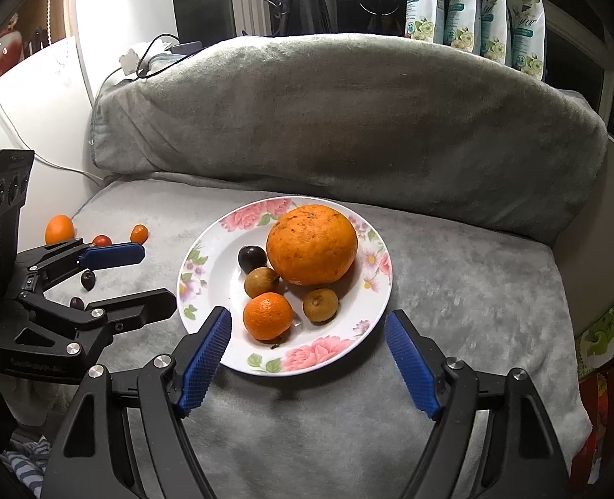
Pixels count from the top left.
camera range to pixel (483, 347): 15.6 centimetres
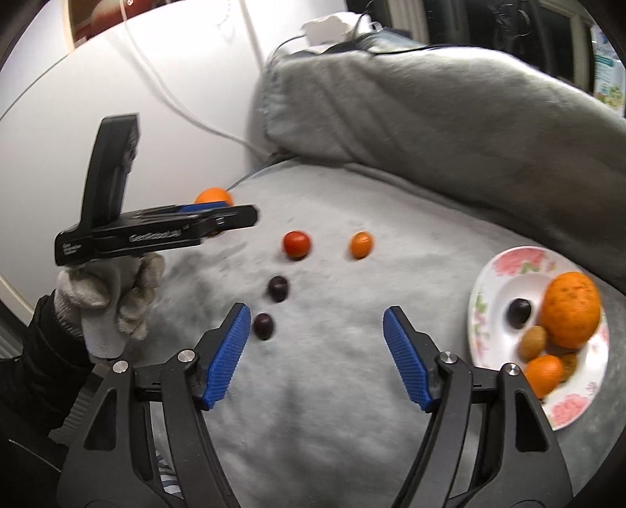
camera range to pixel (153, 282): 16.2 centimetres
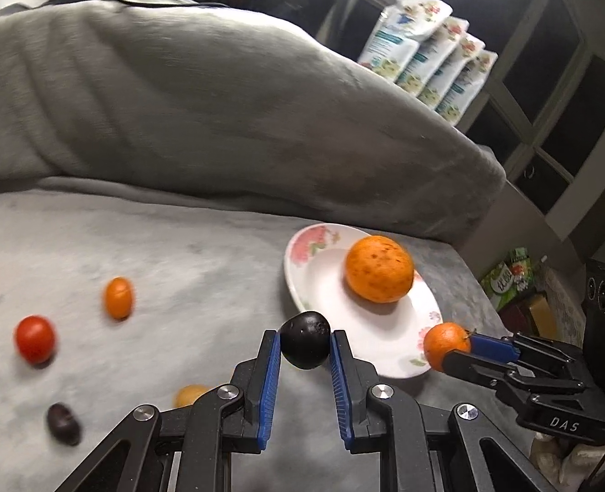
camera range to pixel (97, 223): 20.5 centimetres
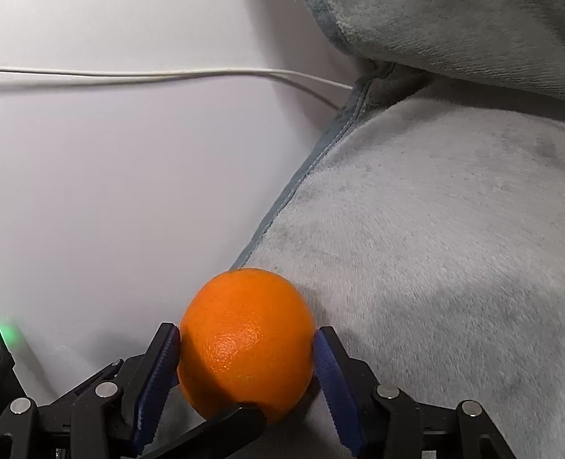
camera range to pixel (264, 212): 22.1 centimetres
